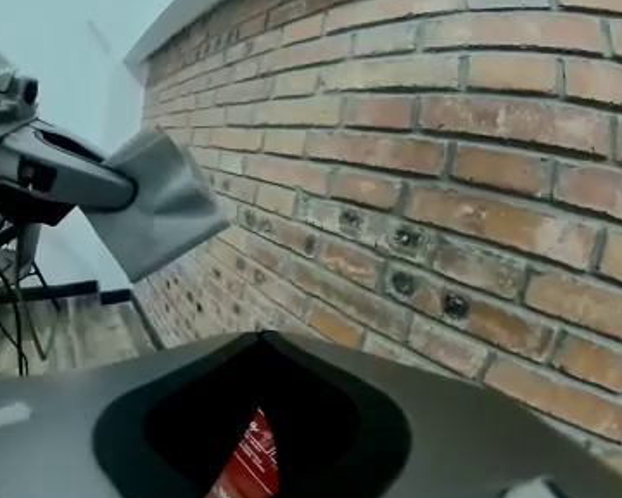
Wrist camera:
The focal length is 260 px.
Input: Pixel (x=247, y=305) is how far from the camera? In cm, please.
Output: ~62 cm
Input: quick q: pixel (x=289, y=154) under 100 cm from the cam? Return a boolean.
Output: true
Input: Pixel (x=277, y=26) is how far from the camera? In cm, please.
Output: ~44 cm
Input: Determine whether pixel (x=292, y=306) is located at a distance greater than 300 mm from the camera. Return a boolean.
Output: true
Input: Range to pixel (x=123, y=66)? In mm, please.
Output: ~936 mm
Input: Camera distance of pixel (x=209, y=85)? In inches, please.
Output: ~25 in
